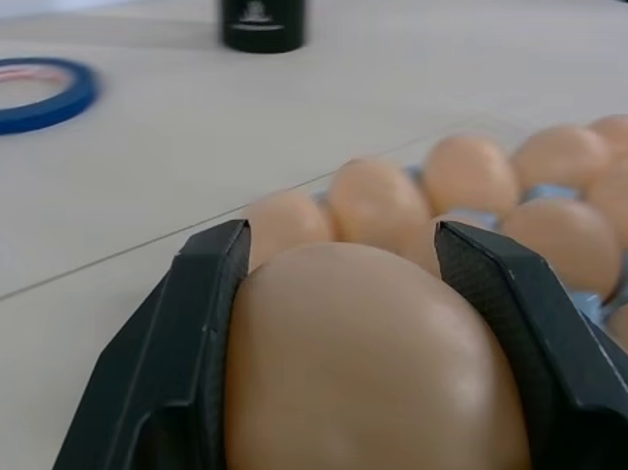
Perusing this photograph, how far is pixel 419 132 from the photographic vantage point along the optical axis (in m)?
0.353

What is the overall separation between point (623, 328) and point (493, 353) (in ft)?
0.418

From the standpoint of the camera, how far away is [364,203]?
200mm

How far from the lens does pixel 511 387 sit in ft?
0.228

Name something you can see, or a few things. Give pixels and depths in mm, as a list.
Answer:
- egg (376, 399): 67 mm

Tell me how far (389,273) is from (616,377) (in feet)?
0.103

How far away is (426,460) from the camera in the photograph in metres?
0.063

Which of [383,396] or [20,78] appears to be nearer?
[383,396]

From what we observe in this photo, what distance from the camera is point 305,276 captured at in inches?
3.22

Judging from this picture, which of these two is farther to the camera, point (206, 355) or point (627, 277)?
point (627, 277)

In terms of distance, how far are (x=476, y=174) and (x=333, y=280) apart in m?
0.136

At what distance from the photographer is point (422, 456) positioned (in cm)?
6.4

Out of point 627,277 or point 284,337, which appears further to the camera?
point 627,277

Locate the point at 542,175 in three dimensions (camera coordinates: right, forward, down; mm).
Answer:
(90, 217, -24)

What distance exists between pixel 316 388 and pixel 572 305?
0.111 ft

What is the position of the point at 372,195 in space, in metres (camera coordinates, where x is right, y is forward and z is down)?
(0.021, 0.201, -0.015)

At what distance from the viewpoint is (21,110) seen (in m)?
0.340

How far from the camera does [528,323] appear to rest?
6.8 centimetres
